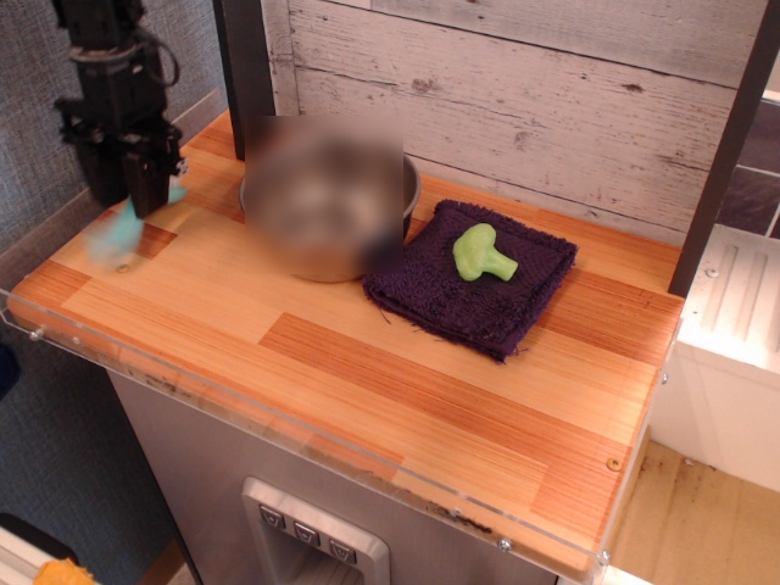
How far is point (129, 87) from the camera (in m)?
0.46
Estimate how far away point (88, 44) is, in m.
0.44
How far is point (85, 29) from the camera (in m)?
0.43
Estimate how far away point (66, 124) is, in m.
0.50
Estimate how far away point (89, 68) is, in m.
0.45
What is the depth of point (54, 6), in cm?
42.8
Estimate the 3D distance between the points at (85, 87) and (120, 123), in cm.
2.9
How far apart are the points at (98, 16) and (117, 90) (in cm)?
4.4
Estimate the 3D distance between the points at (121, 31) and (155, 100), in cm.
5.2
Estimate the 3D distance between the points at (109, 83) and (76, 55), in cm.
2.3
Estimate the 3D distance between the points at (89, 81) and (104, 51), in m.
0.02
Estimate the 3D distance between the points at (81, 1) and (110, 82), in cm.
4.7
